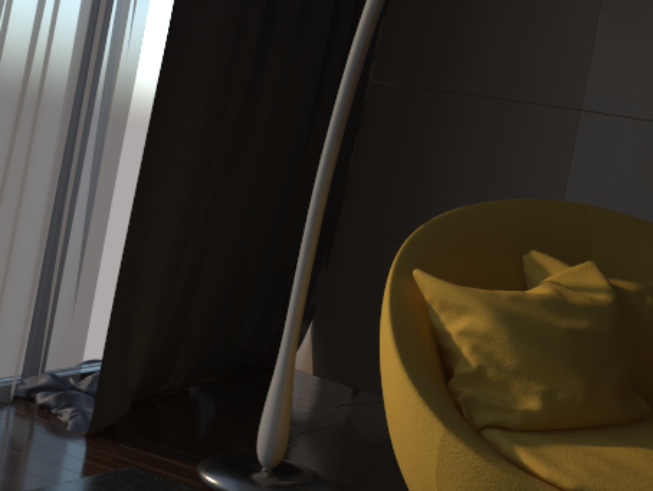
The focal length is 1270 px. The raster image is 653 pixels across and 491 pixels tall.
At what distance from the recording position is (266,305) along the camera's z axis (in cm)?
547

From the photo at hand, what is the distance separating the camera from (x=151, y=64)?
15.7 feet

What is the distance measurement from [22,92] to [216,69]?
68cm

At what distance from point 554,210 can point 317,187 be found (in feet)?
2.45

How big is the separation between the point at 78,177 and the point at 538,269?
1654 millimetres

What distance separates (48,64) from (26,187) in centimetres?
41

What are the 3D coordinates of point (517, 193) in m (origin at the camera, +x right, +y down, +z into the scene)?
(0.81, -0.22, 5.38)

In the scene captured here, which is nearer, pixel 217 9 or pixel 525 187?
pixel 217 9

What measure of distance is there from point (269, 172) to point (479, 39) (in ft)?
3.86

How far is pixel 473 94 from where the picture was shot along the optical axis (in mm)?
5528

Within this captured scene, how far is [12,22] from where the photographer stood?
151 inches

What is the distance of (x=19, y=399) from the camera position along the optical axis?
4295 millimetres

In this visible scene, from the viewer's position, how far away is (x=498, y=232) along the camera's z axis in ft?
12.2

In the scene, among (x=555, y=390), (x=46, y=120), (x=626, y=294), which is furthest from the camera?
(x=46, y=120)

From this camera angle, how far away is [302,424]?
189 inches

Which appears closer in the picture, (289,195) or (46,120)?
(46,120)

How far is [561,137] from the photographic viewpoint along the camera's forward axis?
528 cm

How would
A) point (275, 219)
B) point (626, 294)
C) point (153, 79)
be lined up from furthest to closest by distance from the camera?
1. point (275, 219)
2. point (153, 79)
3. point (626, 294)

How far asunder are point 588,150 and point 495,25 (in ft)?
2.35

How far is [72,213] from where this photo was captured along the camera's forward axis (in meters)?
4.36

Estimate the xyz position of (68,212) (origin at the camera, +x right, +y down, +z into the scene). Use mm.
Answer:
(-893, -115, 4361)

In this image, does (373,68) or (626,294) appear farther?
(373,68)

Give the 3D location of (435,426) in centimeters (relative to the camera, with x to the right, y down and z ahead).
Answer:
(25, 42, 298)
